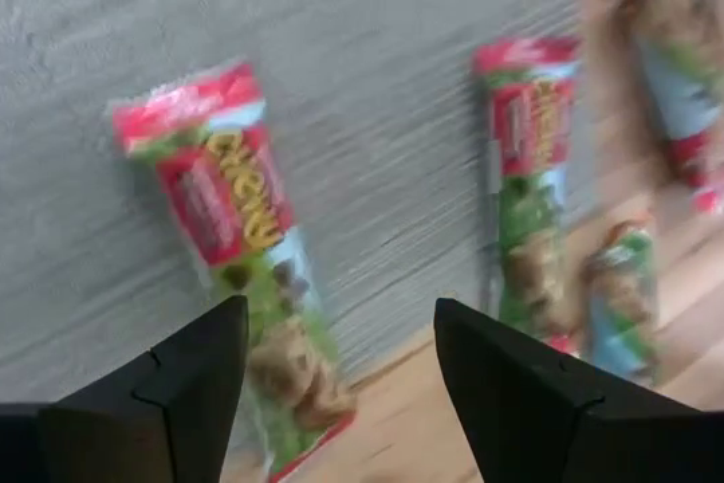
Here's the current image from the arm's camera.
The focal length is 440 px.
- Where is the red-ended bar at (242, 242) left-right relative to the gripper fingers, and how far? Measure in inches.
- left by 1.1 in
